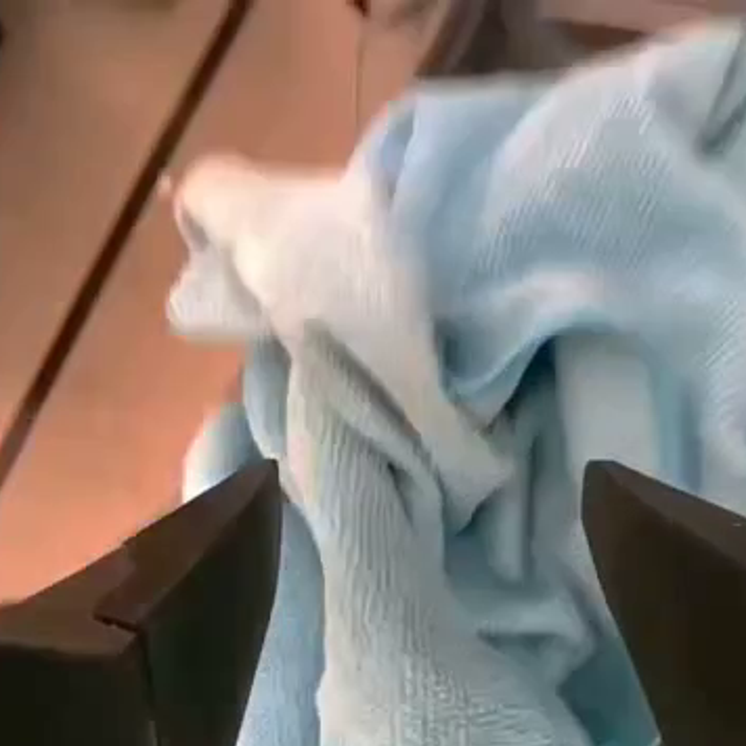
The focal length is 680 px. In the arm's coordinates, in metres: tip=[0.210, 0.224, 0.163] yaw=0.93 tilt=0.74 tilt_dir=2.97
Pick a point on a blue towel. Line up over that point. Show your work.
Blue towel: at (633, 271)
Spot straight below the gripper: (503, 525)
Offset right in the picture ≈ 0.033 m
Offset up in the picture ≈ 0.057 m
Picture right, in the arm's axes = (cos(yaw), sin(yaw)) = (cos(0.93), sin(0.93)) = (0.598, 0.802)
Picture up, in the arm's axes = (-sin(yaw), cos(yaw)) = (-0.802, 0.598)
Move = offset right · picture right + offset up · picture up = 0.033 · (0.598, 0.802) + 0.057 · (-0.802, 0.598) = (-0.026, 0.061) m
New position = tip + move = (0.210, 0.224) + (-0.026, 0.061) = (0.184, 0.285) m
Length of the move = √((-0.026)² + 0.061²) = 0.066 m
Already lined up (within 0.02 m)? 0.066 ≥ 0.02, so no
